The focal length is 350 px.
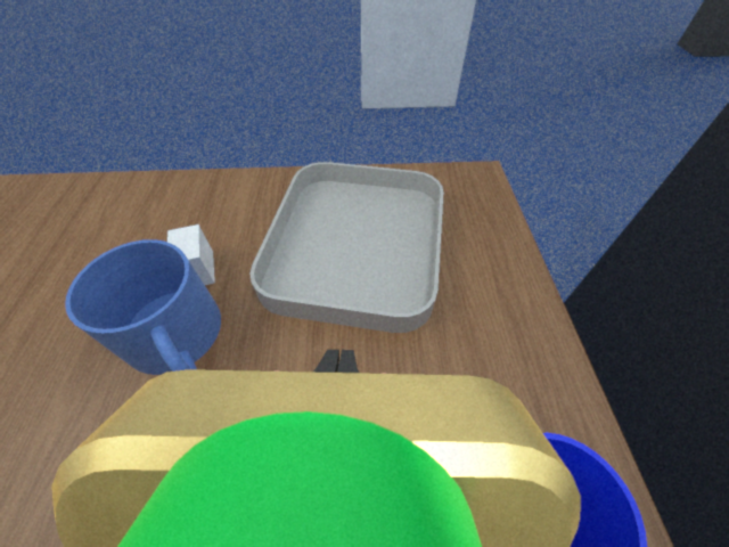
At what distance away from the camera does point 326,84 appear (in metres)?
1.91

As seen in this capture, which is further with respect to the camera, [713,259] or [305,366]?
[713,259]

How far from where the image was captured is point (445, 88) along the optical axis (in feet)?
5.51

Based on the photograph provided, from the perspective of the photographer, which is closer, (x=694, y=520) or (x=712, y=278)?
(x=712, y=278)

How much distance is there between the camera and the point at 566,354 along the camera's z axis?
30.6 centimetres

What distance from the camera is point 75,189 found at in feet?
1.46

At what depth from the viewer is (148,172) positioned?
1.529ft

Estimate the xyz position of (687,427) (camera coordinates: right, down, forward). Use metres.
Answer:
(0.465, 0.222, 0.506)

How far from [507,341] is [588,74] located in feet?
7.58

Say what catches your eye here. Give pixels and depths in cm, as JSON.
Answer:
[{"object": "tray", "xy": [353, 247], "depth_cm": 37.9}, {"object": "mug", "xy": [137, 295], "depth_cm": 32.2}, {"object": "block", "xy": [195, 251], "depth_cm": 32.7}]

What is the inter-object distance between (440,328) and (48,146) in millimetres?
2027

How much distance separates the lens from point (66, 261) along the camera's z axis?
37.4 cm

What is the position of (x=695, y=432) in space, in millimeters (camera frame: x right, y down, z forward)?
(466, 224, 494)

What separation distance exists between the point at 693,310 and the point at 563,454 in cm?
46.1

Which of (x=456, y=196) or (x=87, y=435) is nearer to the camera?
(x=87, y=435)

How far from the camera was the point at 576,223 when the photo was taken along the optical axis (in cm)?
125.2

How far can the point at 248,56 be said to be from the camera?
2.13 metres

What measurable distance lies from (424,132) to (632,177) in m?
0.87
